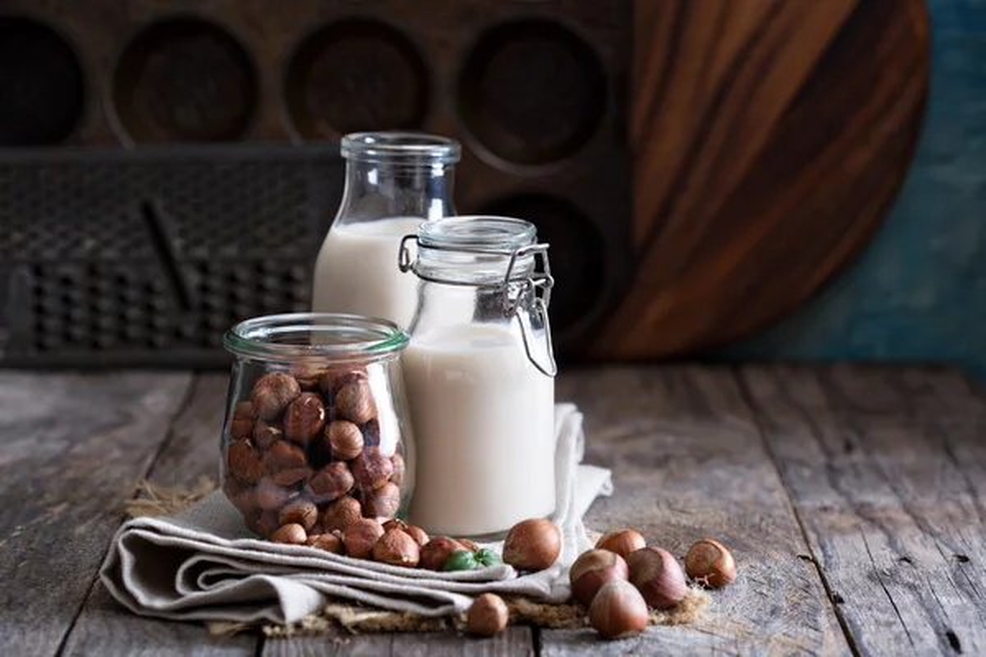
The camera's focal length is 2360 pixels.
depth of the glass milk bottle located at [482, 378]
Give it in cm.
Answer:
88.3 cm
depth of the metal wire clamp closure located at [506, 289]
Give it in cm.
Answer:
87.5 cm
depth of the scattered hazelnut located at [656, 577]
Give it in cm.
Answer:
84.7 cm
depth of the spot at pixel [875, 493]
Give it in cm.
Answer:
101.8 cm
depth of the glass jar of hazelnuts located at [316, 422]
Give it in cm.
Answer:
85.2 cm
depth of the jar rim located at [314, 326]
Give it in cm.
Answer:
90.7 cm
